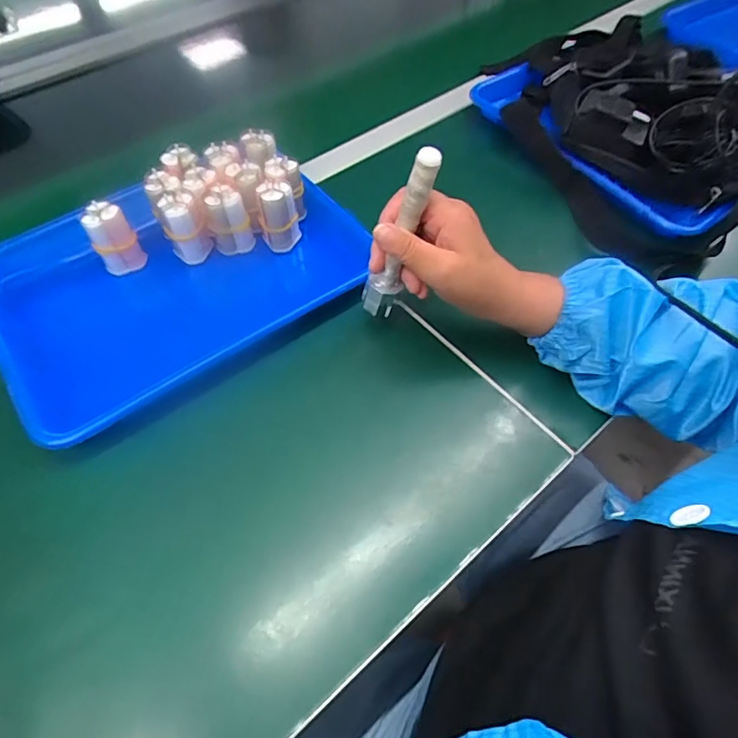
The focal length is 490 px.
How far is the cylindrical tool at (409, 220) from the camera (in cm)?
37.9
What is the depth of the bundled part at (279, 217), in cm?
47.8
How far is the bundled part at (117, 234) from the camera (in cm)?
46.8
